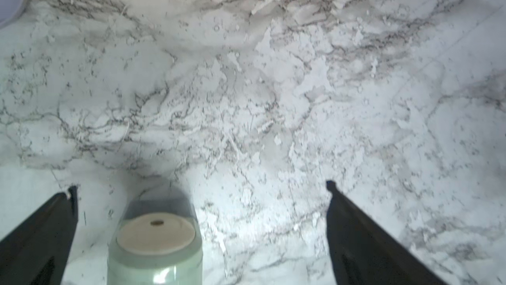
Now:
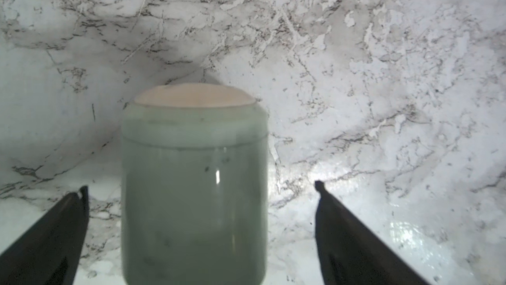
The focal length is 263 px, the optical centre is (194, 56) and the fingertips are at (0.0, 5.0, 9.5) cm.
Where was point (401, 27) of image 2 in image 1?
[315, 144]
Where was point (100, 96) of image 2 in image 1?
[90, 205]
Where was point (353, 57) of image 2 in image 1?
[281, 168]
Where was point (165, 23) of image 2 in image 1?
[142, 146]
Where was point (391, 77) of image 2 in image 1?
[309, 182]
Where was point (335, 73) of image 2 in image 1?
[267, 181]
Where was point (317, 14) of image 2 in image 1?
[254, 136]
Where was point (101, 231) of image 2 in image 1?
out of view
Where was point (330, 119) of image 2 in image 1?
[264, 218]
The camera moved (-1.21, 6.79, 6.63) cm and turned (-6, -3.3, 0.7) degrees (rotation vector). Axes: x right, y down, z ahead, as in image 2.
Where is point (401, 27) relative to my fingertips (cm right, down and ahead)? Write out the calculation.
In image 1: (315, 144)
Lens distortion: small, but non-square pixels can throw off triangulation
Estimated depth: about 17.6 cm
Right of the camera = (x - centre x) * depth / focal length = (401 - 194) * 17.6 / 263 = 13.9 cm
Down from the camera = (y - centre y) * depth / focal length = (27 - 56) * 17.6 / 263 = -1.9 cm
Offset = (right, down, depth) - fingertips = (13.9, -1.9, 17.6) - (0.0, 5.0, 9.5) = (13.9, -6.9, 8.1) cm
Would the fingertips close on that exact spot? no
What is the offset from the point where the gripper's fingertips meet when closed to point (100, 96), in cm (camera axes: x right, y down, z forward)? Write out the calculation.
In image 1: (90, 205)
Lens distortion: small, but non-square pixels can throw off triangulation
Estimated depth: about 16.2 cm
Right of the camera: about -5.8 cm
Down from the camera: about 2.3 cm
Offset = (right, down, depth) - fingertips = (-5.8, 2.3, 16.2) - (0.0, 5.0, 9.5) = (-5.8, -2.7, 6.7) cm
Would the fingertips close on that exact spot? no
